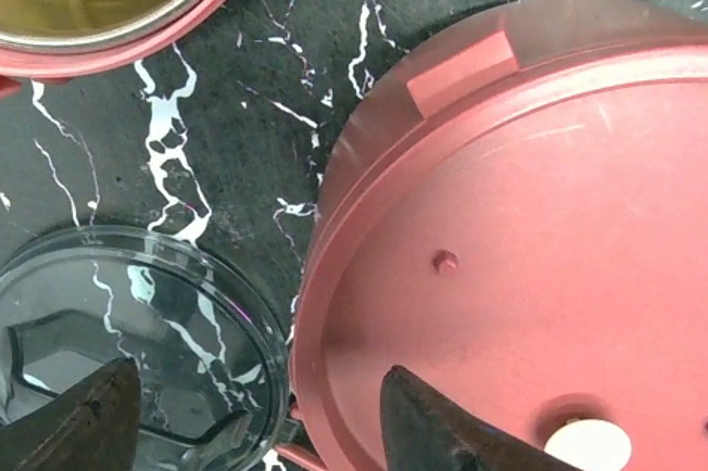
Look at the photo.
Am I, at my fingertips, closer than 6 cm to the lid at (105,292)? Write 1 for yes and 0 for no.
0
